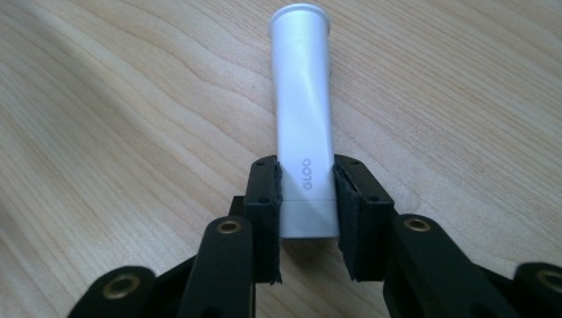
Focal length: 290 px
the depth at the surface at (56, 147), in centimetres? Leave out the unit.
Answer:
12.1
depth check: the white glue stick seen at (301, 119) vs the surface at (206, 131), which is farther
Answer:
surface at (206, 131)
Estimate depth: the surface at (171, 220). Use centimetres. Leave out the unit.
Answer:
11.1
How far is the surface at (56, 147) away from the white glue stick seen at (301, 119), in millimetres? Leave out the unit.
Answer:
107
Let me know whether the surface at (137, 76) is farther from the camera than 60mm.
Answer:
yep
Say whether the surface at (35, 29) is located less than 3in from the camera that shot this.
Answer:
nope
